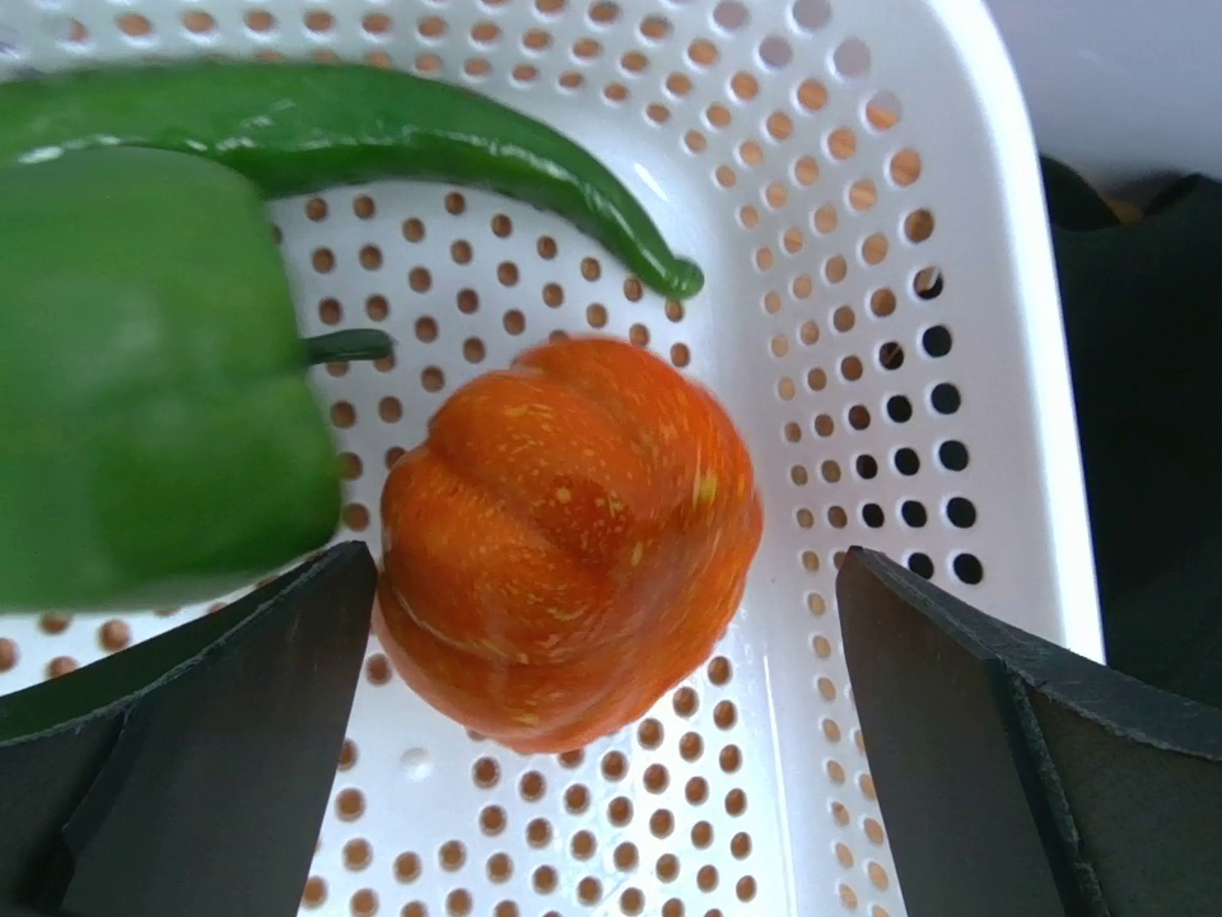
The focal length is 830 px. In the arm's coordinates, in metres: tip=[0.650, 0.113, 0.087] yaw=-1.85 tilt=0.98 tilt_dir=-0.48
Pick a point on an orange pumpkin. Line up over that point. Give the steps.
Orange pumpkin: at (569, 536)
Going straight down, the gripper lands at: (605, 571)
Error right in the picture: about -0.010 m
Error up in the picture: about 0.006 m
Picture right, in the arm's axes = (cos(yaw), sin(yaw)) = (cos(-1.85), sin(-1.85)) = (-0.276, -0.961)
Picture up, in the arm's axes = (-sin(yaw), cos(yaw)) = (0.961, -0.276)
Move = error right * picture right + error up * picture up = -0.010 * (-0.276, -0.961) + 0.006 * (0.961, -0.276) = (0.009, 0.008) m
Target = tip + move = (0.650, 0.113) + (0.009, 0.008) = (0.659, 0.121) m
Length of the move = sqrt(0.009^2 + 0.008^2) = 0.012 m
Already lined up (within 0.02 m)? 0.012 < 0.02, so yes
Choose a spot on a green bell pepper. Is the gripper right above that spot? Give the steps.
Green bell pepper: at (33, 382)
Going straight down, the gripper lands at: (605, 571)
Error right in the picture: about -0.088 m
Error up in the picture: about 0.027 m
Picture right, in the arm's axes = (cos(yaw), sin(yaw)) = (cos(-1.85), sin(-1.85)) = (-0.276, -0.961)
Picture up, in the arm's axes = (-sin(yaw), cos(yaw)) = (0.961, -0.276)
Move = error right * picture right + error up * picture up = -0.088 * (-0.276, -0.961) + 0.027 * (0.961, -0.276) = (0.050, 0.077) m
Target = tip + move = (0.650, 0.113) + (0.050, 0.077) = (0.700, 0.190) m
Length of the move = sqrt(0.050^2 + 0.077^2) = 0.092 m
Lined up (within 0.02 m)? 0.092 >= 0.02, so no
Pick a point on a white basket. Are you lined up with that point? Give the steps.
White basket: at (931, 288)
Going straight down, the gripper lands at: (605, 571)
Error right in the picture: about 0.063 m
Error up in the picture: about 0.057 m
Picture right, in the arm's axes = (cos(yaw), sin(yaw)) = (cos(-1.85), sin(-1.85)) = (-0.276, -0.961)
Picture up, in the arm's axes = (-sin(yaw), cos(yaw)) = (0.961, -0.276)
Move = error right * picture right + error up * picture up = 0.063 * (-0.276, -0.961) + 0.057 * (0.961, -0.276) = (0.037, -0.076) m
Target = tip + move = (0.650, 0.113) + (0.037, -0.076) = (0.687, 0.037) m
Length of the move = sqrt(0.037^2 + (-0.076)^2) = 0.085 m
Lined up (within 0.02 m)? 0.085 >= 0.02, so no
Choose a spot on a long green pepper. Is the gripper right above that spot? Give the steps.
Long green pepper: at (301, 125)
Going straight down, the gripper lands at: (605, 571)
Error right in the picture: about -0.057 m
Error up in the picture: about 0.084 m
Picture right, in the arm's axes = (cos(yaw), sin(yaw)) = (cos(-1.85), sin(-1.85)) = (-0.276, -0.961)
Picture up, in the arm's axes = (-sin(yaw), cos(yaw)) = (0.961, -0.276)
Move = error right * picture right + error up * picture up = -0.057 * (-0.276, -0.961) + 0.084 * (0.961, -0.276) = (0.096, 0.032) m
Target = tip + move = (0.650, 0.113) + (0.096, 0.032) = (0.746, 0.145) m
Length of the move = sqrt(0.096^2 + 0.032^2) = 0.101 m
Lined up (within 0.02 m)? 0.101 >= 0.02, so no
